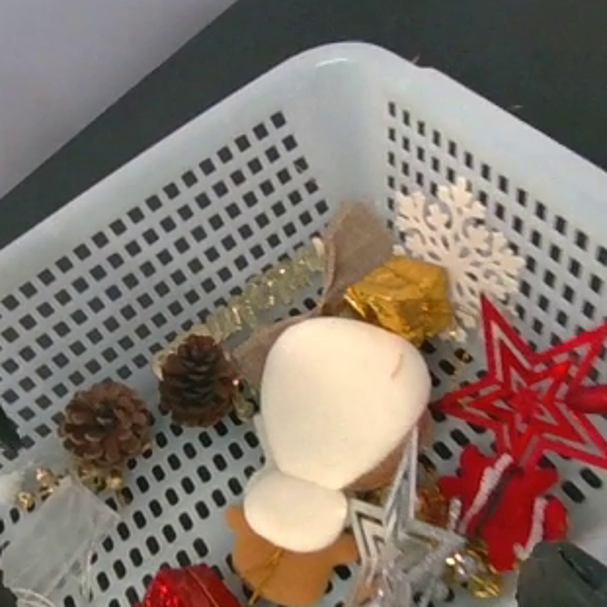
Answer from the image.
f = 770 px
Would a block dropped immediately to the image-left of the gold gift crowd the space between the gold gift and the red star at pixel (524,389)?
A. no B. yes
-> A. no
If the photo were a map with north at the top, would the gold gift be south of the red star?
A. no B. yes
-> A. no
If a person looks straight into the lens, is the gold gift on their right side relative to the red star?
A. no B. yes
-> B. yes
Using the usual image convention with the origin at the top-left corner, which has a greater row index: the gold gift or the red star?
A. the gold gift B. the red star
-> B. the red star
